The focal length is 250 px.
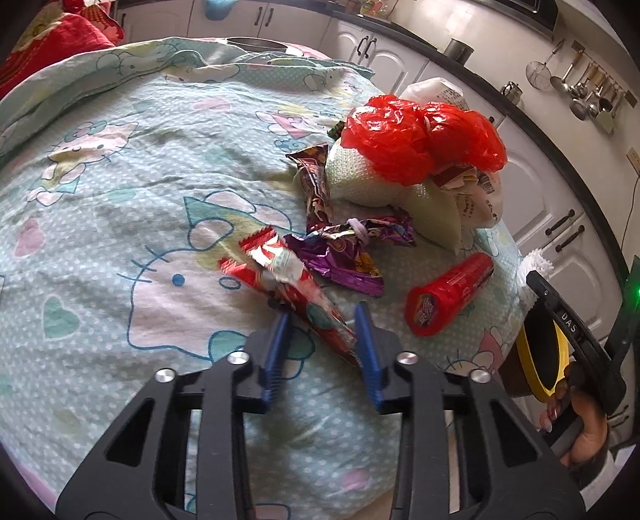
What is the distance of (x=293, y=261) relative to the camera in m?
0.12

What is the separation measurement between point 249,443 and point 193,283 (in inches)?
3.18

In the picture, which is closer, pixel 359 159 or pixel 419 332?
pixel 419 332

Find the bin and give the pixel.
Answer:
(539, 360)

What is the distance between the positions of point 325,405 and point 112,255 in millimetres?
137

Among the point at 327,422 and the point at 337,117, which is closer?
the point at 327,422

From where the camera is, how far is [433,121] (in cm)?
13.2

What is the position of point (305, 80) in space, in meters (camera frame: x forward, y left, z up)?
(0.284, 0.019, 0.245)

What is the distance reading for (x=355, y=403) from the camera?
0.11 m

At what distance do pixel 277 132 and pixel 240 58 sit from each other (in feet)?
0.65

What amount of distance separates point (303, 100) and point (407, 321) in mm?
275

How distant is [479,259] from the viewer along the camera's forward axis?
0.16 metres

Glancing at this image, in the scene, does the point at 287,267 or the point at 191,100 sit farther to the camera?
the point at 191,100

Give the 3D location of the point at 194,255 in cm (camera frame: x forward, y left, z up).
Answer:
(11.7, 6.5, 0.0)

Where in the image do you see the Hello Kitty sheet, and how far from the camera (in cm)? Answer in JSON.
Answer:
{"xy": [119, 199], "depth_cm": 11.6}

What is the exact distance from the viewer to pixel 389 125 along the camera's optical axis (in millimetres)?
123

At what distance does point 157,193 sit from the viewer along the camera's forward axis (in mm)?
126

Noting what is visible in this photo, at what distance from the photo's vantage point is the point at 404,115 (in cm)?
12.8

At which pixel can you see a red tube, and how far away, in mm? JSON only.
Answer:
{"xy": [449, 294], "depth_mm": 125}

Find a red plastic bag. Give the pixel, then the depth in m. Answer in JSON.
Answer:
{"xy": [420, 135], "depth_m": 0.129}

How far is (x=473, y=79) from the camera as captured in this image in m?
0.56
